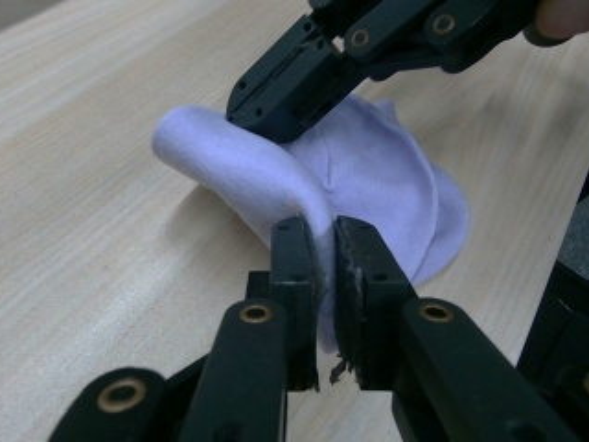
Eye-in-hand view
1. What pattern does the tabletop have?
The tabletop has a pale wood-grain pattern.
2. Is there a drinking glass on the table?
No, there is no drinking glass on the table.
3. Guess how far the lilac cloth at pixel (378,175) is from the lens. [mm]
around 138 mm
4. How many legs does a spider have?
A spider has eight legs.
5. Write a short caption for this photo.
Black robotic grippers handle a soft lilac fabric item on a table.
